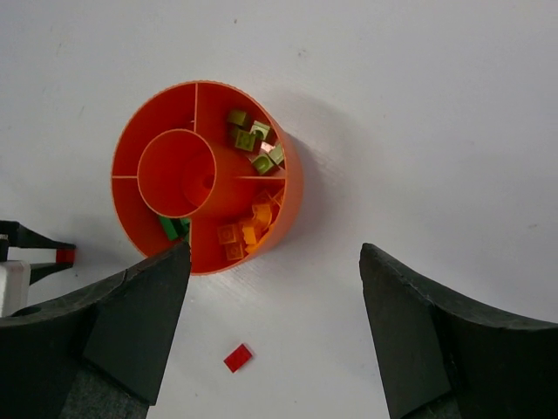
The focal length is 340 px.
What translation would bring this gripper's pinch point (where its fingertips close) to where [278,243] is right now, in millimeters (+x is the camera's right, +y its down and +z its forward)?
(-2, 17, 192)

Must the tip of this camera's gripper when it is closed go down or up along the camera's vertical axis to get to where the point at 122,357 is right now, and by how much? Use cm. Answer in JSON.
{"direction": "down", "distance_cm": 2.1}

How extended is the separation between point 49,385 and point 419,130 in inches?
12.49

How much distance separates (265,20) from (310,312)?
0.975 ft

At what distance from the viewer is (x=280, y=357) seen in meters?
0.34

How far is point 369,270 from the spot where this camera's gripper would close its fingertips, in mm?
42

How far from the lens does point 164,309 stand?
11.8 centimetres

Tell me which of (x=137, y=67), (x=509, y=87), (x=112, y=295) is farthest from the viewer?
(x=137, y=67)

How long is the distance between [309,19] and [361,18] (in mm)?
50

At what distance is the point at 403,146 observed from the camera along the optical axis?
1.036 ft

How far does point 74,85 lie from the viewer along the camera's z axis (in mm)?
404

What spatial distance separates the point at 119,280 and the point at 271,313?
0.850 ft

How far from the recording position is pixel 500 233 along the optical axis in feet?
0.97

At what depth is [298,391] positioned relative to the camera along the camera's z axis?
0.33m

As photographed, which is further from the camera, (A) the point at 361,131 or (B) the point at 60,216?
(B) the point at 60,216

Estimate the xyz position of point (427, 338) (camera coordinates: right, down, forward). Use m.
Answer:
(0.032, 0.029, 0.076)

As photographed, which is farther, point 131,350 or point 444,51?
point 444,51

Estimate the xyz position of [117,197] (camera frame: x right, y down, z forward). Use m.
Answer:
(-0.138, -0.008, 0.278)

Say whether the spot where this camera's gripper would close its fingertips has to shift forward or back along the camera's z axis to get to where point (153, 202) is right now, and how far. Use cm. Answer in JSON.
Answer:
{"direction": "forward", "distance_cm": 9.6}

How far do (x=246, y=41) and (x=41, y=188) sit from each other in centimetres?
30.1

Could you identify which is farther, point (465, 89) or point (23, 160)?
point (23, 160)

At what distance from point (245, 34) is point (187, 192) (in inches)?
7.24

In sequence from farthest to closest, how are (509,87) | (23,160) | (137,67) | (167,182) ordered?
(23,160) > (137,67) > (509,87) > (167,182)

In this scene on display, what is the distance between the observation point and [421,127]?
31.2cm

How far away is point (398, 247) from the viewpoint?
31.4cm

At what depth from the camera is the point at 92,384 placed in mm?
76

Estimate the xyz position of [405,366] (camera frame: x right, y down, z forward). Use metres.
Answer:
(0.032, 0.042, 0.090)
